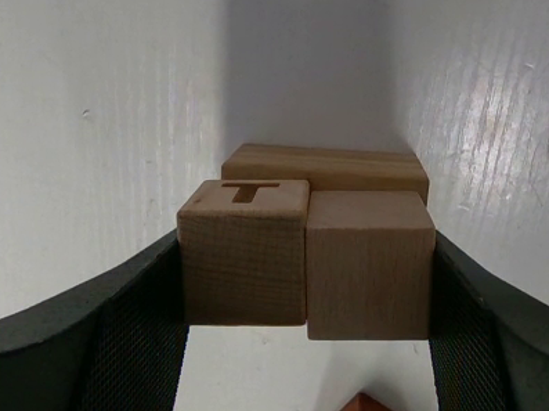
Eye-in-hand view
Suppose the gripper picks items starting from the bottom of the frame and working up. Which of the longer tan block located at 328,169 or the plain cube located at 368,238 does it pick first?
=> the plain cube
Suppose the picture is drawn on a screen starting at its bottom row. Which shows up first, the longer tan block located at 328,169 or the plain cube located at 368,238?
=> the plain cube
